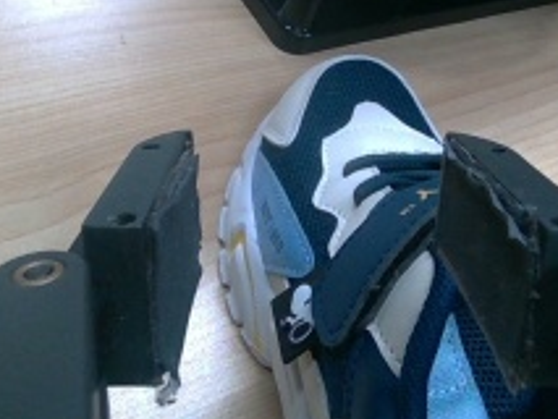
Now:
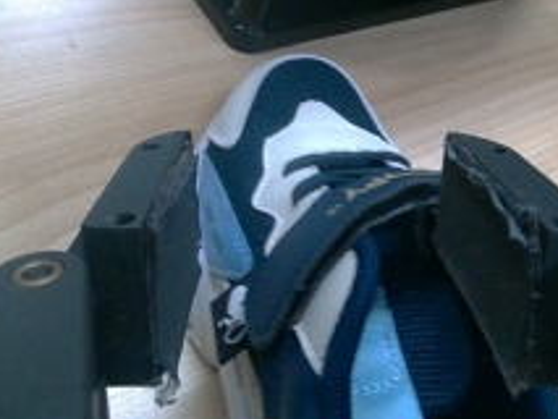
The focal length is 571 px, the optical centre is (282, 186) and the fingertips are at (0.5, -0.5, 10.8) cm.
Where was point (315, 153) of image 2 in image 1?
[374, 154]
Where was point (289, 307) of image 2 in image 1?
[363, 307]
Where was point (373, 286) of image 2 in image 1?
[453, 286]
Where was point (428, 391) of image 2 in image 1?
[494, 397]
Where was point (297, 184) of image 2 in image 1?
[359, 184]
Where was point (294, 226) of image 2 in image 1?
[361, 226]
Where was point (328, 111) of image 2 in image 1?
[385, 113]
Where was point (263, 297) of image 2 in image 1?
[331, 296]
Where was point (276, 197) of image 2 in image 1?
[337, 197]
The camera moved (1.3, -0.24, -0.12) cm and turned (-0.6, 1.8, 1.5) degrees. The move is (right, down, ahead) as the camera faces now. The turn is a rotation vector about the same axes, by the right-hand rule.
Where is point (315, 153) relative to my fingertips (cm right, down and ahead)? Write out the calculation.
Same point in image 1: (374, 154)
Lens distortion: small
Without the rotation = (374, 154) rotated by (0.6, -1.8, -1.5) degrees = (355, 146)
Disparity in x = 355 - 315 = 40 px
Pixels from centre = 355 - 282 = 73 px
Depth = (focal length * move right - pixels from centre * move ahead) / disparity = (571 * 1.3 - 73 * (-0.12)) / 40 = (742.3 - (-8.76)) / 40 = 751.06 / 40 = 18.8 cm
Right of the camera = (x - centre x) * depth / focal length = (315 - 282) * 18.8 / 571 = 1.1 cm
Down from the camera = (y - centre y) * depth / focal length = (153 - 186) * 18.8 / 571 = -1.1 cm
Offset = (right, down, depth) - fingertips = (1.1, -1.1, 18.8) - (0.5, -0.5, 10.8) = (0.6, -0.6, 8.0) cm
If I closed now, would that point be between the fingertips? no
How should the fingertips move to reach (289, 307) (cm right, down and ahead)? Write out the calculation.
Same point in image 1: (363, 307)
Lens distortion: small
Without the rotation = (363, 307) rotated by (0.6, -1.8, -1.5) degrees = (348, 298)
Disparity in x = 348 - 289 = 59 px
Pixels from centre = 348 - 282 = 66 px
Depth = (focal length * move right - pixels from centre * move ahead) / disparity = (571 * 1.3 - 66 * (-0.12)) / 59 = (742.3 - (-7.92)) / 59 = 750.22 / 59 = 12.7 cm
Right of the camera = (x - centre x) * depth / focal length = (289 - 282) * 12.7 / 571 = 0.2 cm
Down from the camera = (y - centre y) * depth / focal length = (307 - 186) * 12.7 / 571 = 2.7 cm
Offset = (right, down, depth) - fingertips = (0.2, 2.7, 12.7) - (0.5, -0.5, 10.8) = (-0.3, 3.2, 1.9) cm
If I closed now, would that point be between the fingertips? no
